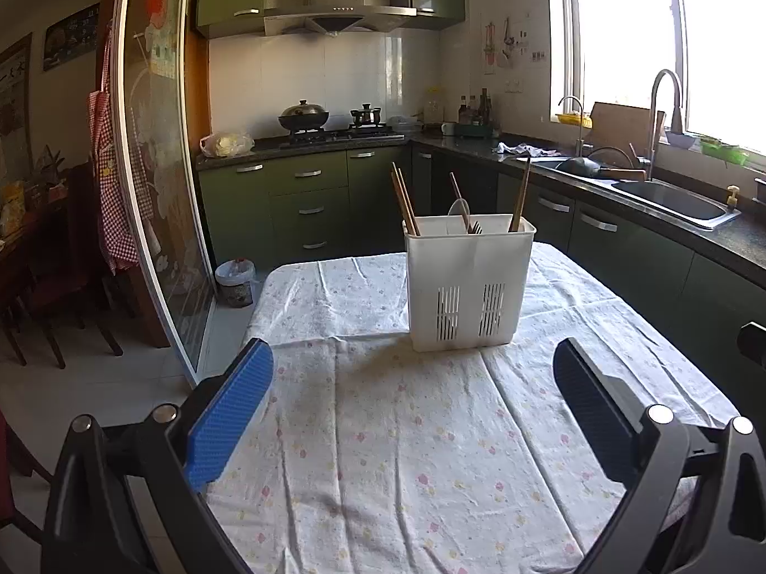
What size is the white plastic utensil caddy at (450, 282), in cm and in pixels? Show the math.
Physical size ≈ 13.7 cm
Edge pixels: (407, 284), (525, 280)
Size in the image = sqrt((525 - 407)^2 + (284 - 280)^2) = 118 px
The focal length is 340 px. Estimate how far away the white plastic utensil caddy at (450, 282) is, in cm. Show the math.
Distance = focal length * physical size / size in the image = 340 * 13.7 / 118 = 39.5 cm
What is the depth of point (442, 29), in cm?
225.4
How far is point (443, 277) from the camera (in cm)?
37.2
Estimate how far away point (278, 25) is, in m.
1.70
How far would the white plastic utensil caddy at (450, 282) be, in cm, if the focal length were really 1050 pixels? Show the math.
Distance = focal length * physical size / size in the image = 1050 * 13.7 / 118 = 121.9 cm
